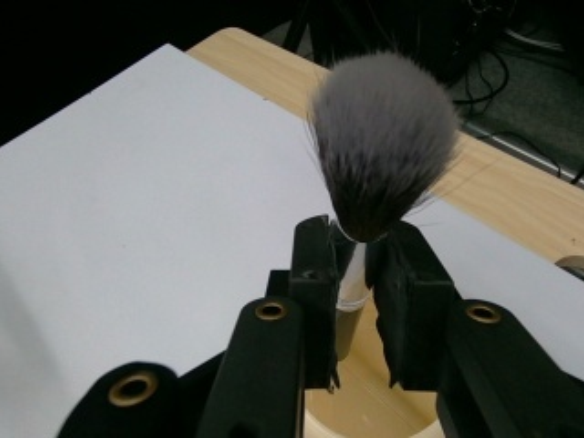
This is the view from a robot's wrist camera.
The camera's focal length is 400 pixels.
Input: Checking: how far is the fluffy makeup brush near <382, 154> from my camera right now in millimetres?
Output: Roughly 70 mm
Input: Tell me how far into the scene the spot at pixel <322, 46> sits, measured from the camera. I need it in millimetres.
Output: Roughly 1385 mm
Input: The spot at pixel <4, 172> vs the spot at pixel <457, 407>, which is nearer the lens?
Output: The spot at pixel <457, 407>
